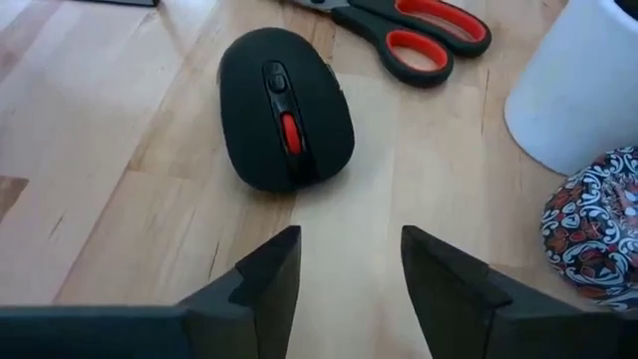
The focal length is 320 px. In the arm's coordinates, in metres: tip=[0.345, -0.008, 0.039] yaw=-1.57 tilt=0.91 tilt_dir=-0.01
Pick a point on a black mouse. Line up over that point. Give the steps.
Black mouse: pixel (286, 108)
Going straight down, the gripper lands at: (344, 273)
Offset right in the picture ≈ -0.026 m
Offset up in the picture ≈ 0.063 m
Picture right, in the arm's axes = (cos(yaw), sin(yaw)) = (cos(-1.57), sin(-1.57)) = (0.001, -1.000)
Picture up, in the arm's axes = (-sin(yaw), cos(yaw)) = (1.000, 0.001)
Move = offset right × picture right + offset up × picture up = -0.026 × (0.001, -1.000) + 0.063 × (1.000, 0.001) = (0.063, 0.026) m
New position = tip + move = (0.345, -0.008) + (0.063, 0.026) = (0.408, 0.018) m
Length of the move = √(0.063² + 0.026²) = 0.068 m
Lined up before the move (within 0.02 m)? 0.068 ≥ 0.02, so no
